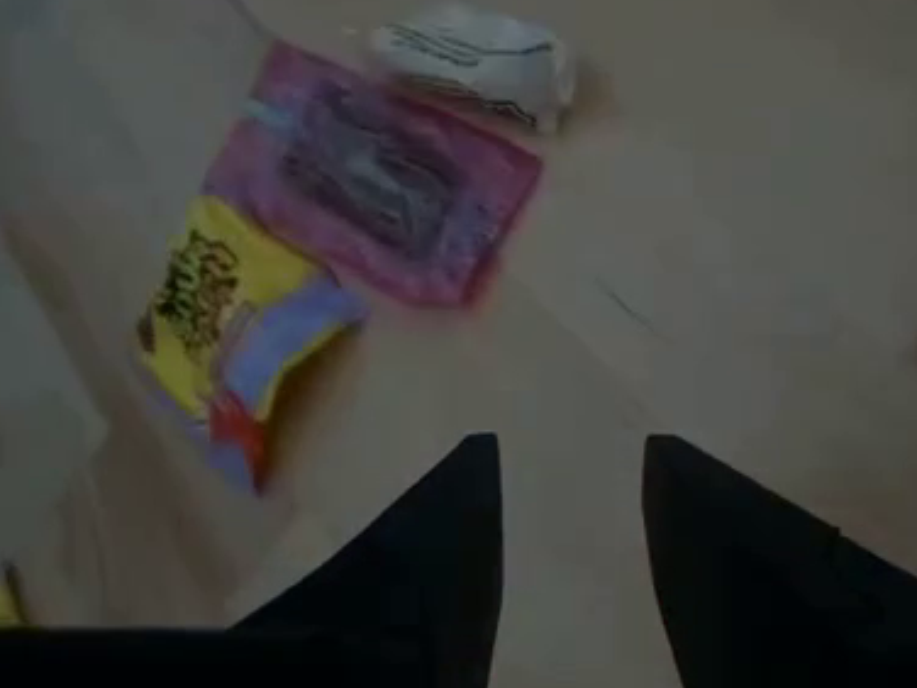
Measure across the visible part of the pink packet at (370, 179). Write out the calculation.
True span ≈ 5.2 cm
Endpoints: (332, 258), (410, 101)
Apparent span = √((410 − 332)² + (258 − 101)²) = 175 px
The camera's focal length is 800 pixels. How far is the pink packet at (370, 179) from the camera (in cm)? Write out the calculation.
Distance from the camera = focal length × true span / apparent span = 800 × 5.2 / 175 = 23.8 cm
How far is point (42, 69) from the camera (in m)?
0.328
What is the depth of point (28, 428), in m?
0.295
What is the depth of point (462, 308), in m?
0.218
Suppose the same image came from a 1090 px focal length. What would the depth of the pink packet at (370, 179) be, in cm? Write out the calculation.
Distance from the camera = focal length × true span / apparent span = 1090 × 5.2 / 175 = 32.4 cm
